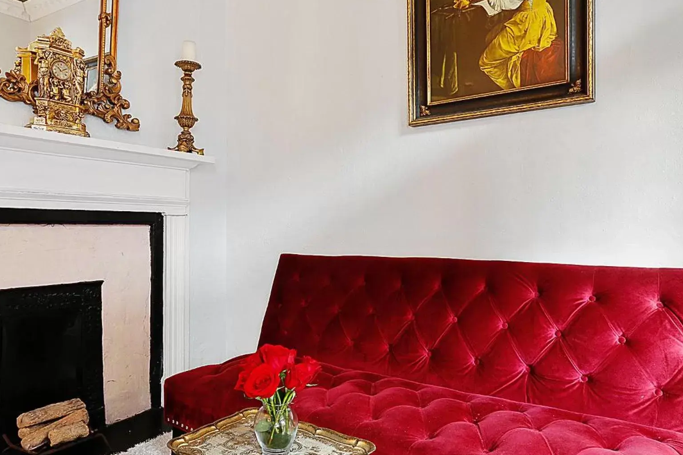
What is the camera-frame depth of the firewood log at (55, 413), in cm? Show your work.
Edge pixels: (16, 422), (85, 404)
Real size across the view ≈ 34.1 cm
Size in the image = sqrt((85 - 16)^2 + (422 - 404)^2) = 71 px
Focal length ≈ 510 px
Distance = focal length * real size / size in the image = 510 * 34.1 / 71 = 244.9 cm
